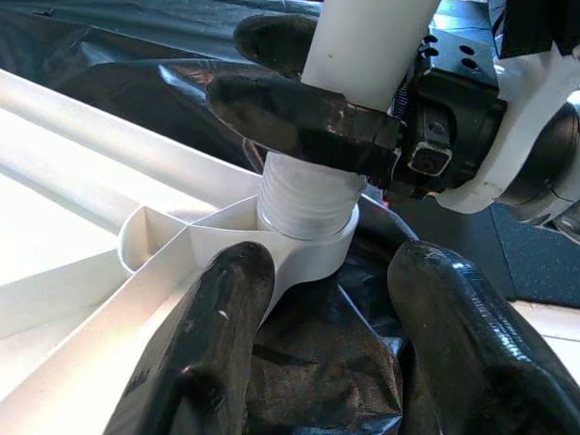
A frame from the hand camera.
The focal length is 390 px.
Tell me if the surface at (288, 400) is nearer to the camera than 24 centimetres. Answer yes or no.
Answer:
Yes.
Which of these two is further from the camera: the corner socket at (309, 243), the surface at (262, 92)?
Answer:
Looks like the corner socket at (309, 243).
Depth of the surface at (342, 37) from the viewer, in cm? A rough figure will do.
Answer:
It's 12 centimetres away.
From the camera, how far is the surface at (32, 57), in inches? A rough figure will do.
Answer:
Maybe 13 inches.
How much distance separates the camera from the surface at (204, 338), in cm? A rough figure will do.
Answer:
6 centimetres.
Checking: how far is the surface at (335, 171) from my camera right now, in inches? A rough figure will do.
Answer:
About 6 inches.
